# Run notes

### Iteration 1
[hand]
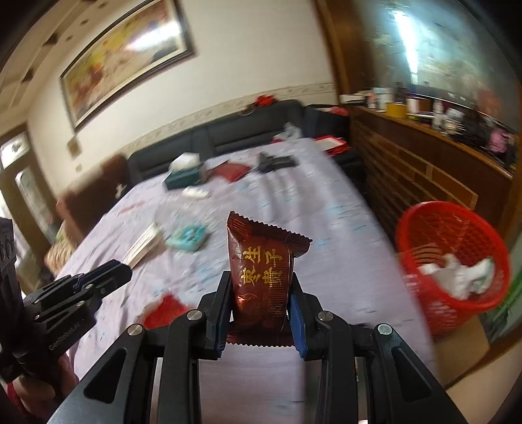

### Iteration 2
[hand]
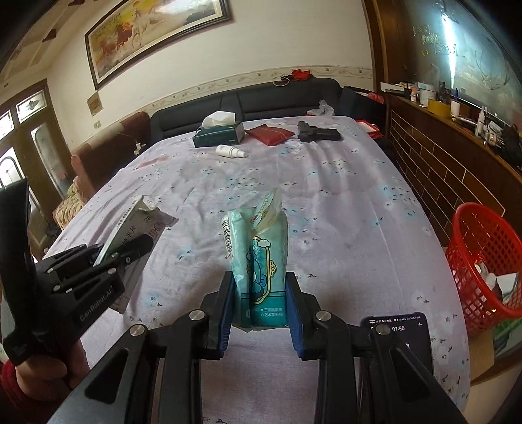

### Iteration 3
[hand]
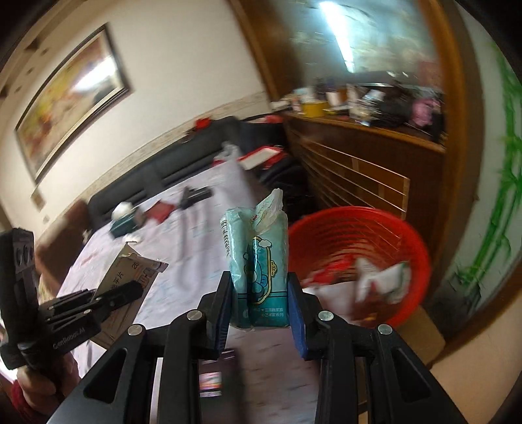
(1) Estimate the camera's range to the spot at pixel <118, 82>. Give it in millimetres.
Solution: The distance between the lens and the spot at pixel <118, 82> is 1159 mm.
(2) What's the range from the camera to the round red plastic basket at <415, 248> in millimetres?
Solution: From where the picture was taken, the round red plastic basket at <415, 248> is about 195 mm away.
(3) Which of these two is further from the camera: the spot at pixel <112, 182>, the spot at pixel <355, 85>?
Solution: Depth comparison of the spot at pixel <112, 182> and the spot at pixel <355, 85>: the farther is the spot at pixel <112, 182>.
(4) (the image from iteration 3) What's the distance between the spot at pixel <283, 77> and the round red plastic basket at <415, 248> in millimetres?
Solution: Measured point to point, the spot at pixel <283, 77> and the round red plastic basket at <415, 248> are 1344 mm apart.
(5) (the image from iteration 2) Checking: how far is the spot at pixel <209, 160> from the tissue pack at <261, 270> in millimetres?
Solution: Measured in 3D, the distance from the spot at pixel <209, 160> to the tissue pack at <261, 270> is 447 mm.
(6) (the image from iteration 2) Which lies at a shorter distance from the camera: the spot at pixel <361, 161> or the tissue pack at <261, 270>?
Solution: Comparing the spot at pixel <361, 161> with the tissue pack at <261, 270>, the nearer to the camera is the tissue pack at <261, 270>.
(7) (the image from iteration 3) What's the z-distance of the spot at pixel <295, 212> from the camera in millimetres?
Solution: The camera sees the spot at pixel <295, 212> at a depth of 1092 mm.
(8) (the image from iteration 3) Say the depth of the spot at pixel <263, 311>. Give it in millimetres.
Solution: Along the camera's viewing axis, the spot at pixel <263, 311> is 105 mm out.
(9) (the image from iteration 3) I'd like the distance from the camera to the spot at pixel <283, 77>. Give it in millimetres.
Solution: Relative to the camera, the spot at pixel <283, 77> sits at a depth of 1073 mm.
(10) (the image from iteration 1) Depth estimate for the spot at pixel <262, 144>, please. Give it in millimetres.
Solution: The camera sees the spot at pixel <262, 144> at a depth of 1478 mm.
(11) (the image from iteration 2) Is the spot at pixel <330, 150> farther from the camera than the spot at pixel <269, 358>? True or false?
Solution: True
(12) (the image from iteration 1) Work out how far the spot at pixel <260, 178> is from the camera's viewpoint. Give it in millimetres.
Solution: The camera depth at the spot at pixel <260, 178> is 524 mm.
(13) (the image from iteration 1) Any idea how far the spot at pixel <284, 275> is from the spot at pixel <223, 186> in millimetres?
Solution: The direct distance between the spot at pixel <284, 275> and the spot at pixel <223, 186> works out to 480 mm.
